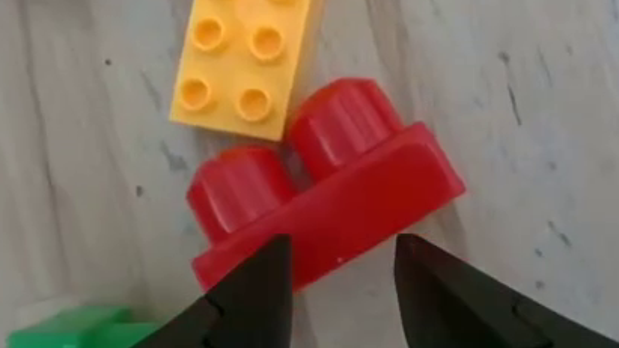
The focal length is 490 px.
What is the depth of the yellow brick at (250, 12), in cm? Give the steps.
Real size: about 3.0 cm
Edge pixels: (194, 0), (313, 26)
Apparent size = sqrt((313 - 194)^2 + (26 - 0)^2) = 122 px
Distance = focal length * real size / apparent size = 490 * 3.0 / 122 = 12.0 cm
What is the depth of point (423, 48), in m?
0.131
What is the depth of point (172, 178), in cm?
14.0
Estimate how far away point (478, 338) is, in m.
0.066
